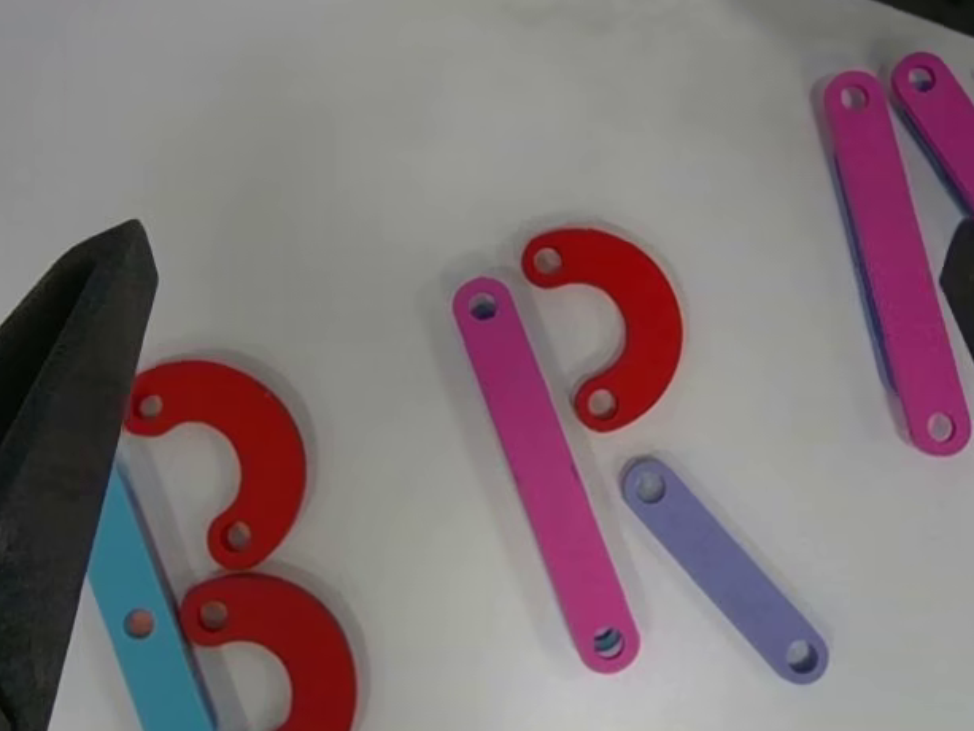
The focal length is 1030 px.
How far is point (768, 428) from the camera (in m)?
0.339
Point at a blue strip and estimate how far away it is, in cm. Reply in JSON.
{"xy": [129, 588], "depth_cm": 31.5}
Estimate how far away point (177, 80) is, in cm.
35.4
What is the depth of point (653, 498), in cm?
33.4
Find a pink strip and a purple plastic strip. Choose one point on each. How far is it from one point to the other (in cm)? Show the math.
Pink strip: pixel (482, 307), depth ~ 33.9 cm
Purple plastic strip: pixel (709, 553), depth ~ 32.8 cm
Difference in the image plane ~ 10.7 cm
Depth difference = 33.9 - 32.8 = 1.1 cm
Straight-line distance = sqrt(difference in the image plane**2 + depth difference**2) = sqrt(10.7**2 + 1.1**2) = 10.8 cm
